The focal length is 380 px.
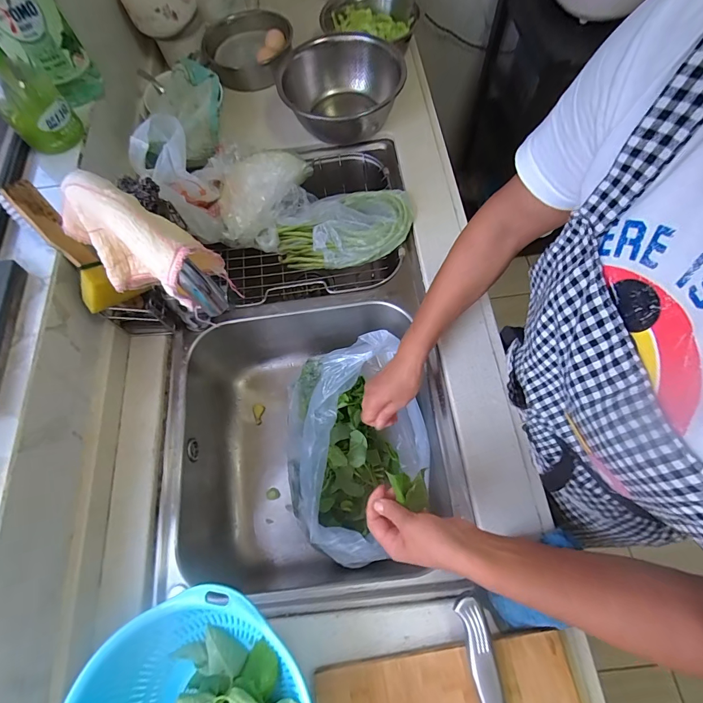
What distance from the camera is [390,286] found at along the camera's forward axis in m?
0.653

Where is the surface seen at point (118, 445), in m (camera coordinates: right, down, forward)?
(-0.344, 0.139, 0.557)

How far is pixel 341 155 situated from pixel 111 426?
2.161 ft

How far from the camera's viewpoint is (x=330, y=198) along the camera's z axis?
0.716 m

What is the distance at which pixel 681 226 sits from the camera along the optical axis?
217 mm

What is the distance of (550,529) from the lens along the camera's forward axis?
48.1 centimetres

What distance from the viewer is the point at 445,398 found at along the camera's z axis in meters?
0.571

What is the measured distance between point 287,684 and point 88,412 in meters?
0.426

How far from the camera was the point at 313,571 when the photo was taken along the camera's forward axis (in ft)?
2.069

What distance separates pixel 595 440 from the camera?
11.31 inches

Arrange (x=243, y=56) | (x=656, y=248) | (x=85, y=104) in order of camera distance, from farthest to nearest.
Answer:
(x=243, y=56) > (x=85, y=104) > (x=656, y=248)

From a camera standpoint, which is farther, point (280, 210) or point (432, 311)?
point (280, 210)

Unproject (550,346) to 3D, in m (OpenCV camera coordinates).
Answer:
(0.177, -0.005, 0.338)

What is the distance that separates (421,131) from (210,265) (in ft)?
1.922

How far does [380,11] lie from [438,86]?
1.938 ft

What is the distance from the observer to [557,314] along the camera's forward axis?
30.9cm

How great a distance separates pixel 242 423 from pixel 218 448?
6.5 cm

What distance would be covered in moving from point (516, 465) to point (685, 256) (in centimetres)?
37.7

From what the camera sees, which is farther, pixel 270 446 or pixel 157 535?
pixel 270 446

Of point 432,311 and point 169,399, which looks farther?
point 169,399

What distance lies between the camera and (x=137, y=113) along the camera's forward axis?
775 mm

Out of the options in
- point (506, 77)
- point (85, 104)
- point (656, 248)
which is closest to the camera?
point (656, 248)

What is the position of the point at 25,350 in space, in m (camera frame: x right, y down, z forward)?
(-0.403, -0.002, 0.465)
